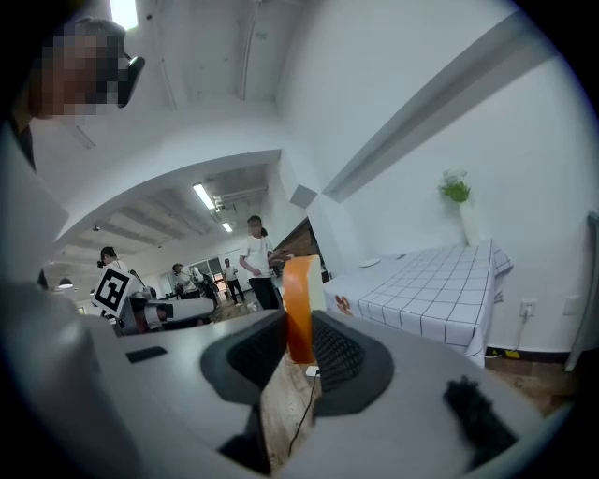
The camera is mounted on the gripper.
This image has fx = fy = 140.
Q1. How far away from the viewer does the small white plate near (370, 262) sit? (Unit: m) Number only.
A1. 0.974

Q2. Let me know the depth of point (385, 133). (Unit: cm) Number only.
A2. 65.2

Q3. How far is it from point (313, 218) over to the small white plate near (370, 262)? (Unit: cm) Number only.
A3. 83.9

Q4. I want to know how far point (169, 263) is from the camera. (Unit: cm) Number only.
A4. 495.5

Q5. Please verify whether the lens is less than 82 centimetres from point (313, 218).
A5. no

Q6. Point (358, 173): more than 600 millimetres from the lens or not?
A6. yes

